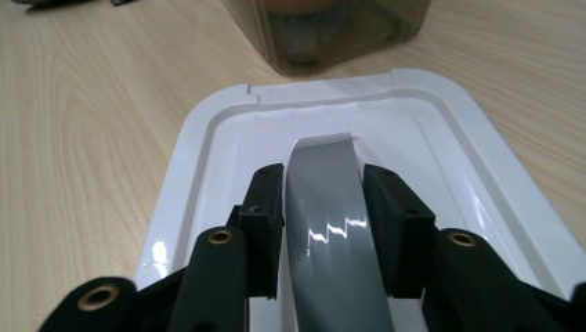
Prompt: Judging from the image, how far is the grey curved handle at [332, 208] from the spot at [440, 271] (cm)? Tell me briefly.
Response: It comes to 3.0 cm.

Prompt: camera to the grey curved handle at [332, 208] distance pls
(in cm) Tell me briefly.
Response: The grey curved handle at [332, 208] sits about 8.2 cm away.

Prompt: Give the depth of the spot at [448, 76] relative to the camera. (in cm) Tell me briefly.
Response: Around 20.1 cm.

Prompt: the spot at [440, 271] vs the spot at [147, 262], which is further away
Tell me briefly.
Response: The spot at [147, 262] is farther.

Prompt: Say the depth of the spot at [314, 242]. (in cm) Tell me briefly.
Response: Roughly 7.8 cm.

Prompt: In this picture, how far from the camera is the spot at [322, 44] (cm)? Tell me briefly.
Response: Approximately 19.9 cm.

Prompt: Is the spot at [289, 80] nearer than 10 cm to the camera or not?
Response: No

